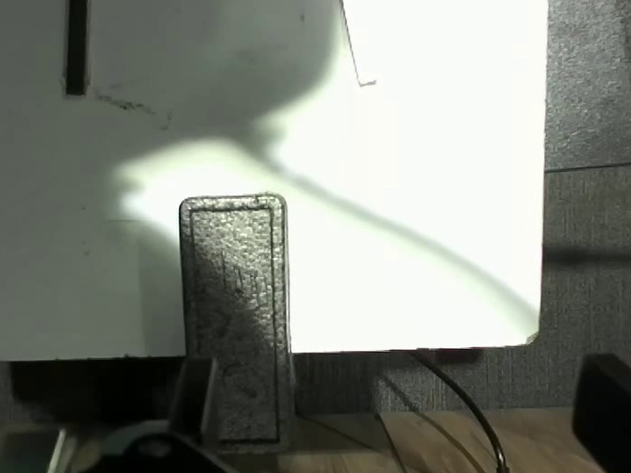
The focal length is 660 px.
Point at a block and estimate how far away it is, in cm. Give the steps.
Pixel: (236, 292)
Endpoints: (232, 196), (243, 453)
Span in the image = sqrt((243 - 232)^2 + (453 - 196)^2) = 257 px
True span: about 12.7 cm
Distance = focal length * true span / span in the image = 660 * 12.7 / 257 = 32.6 cm
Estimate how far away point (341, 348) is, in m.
0.340
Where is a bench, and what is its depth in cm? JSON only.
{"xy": [57, 285], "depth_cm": 34.5}
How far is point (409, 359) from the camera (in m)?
1.177
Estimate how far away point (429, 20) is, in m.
0.320
